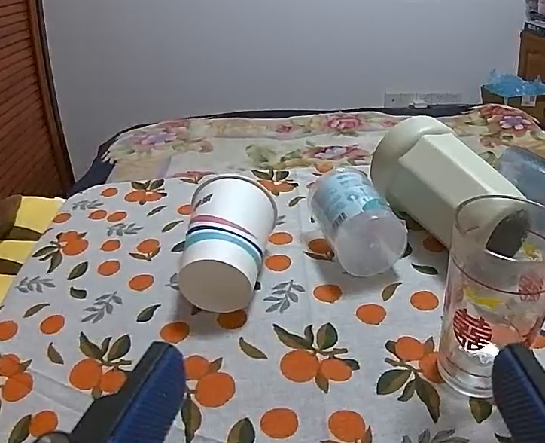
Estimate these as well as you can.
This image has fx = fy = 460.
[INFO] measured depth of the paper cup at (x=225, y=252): 0.301 meters
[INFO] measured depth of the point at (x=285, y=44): 2.044 meters
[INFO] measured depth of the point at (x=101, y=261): 0.380 meters
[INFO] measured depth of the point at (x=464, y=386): 0.233 meters
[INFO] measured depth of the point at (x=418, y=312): 0.302 meters
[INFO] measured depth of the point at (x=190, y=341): 0.294 meters
